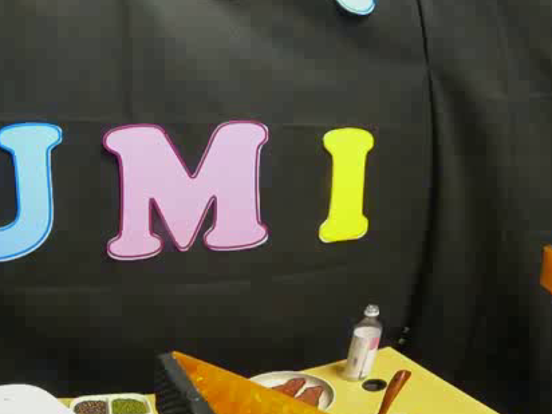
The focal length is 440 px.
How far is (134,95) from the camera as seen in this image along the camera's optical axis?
0.798m

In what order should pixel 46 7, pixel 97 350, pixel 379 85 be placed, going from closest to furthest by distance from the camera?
pixel 46 7, pixel 97 350, pixel 379 85

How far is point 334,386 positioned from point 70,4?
109.5 centimetres

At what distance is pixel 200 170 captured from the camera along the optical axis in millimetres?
878

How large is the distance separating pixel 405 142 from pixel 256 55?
51.0 cm

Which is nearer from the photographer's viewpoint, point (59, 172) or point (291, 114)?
point (59, 172)

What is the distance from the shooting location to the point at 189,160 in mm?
865

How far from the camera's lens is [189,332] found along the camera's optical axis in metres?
0.906

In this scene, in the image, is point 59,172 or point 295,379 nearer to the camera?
point 59,172

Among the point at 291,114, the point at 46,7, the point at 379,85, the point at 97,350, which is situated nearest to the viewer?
the point at 46,7

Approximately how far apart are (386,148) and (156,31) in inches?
26.62

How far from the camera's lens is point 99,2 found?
2.442 ft

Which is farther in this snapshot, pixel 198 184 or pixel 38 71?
pixel 198 184

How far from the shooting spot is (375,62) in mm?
1102

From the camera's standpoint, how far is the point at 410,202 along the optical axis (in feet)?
3.924

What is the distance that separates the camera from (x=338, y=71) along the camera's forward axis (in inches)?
40.90

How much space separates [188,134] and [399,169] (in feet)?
2.028

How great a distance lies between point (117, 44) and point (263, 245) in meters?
0.583

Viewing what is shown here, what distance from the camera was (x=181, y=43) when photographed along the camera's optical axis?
839mm

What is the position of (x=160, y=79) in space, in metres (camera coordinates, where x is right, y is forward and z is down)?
(-0.226, 0.821, -0.296)

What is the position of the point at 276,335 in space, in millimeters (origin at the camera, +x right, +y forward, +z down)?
(27, 1017, 346)

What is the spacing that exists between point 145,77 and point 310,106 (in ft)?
1.310

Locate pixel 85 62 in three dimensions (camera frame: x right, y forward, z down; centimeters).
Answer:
(-36.2, 74.3, -33.1)
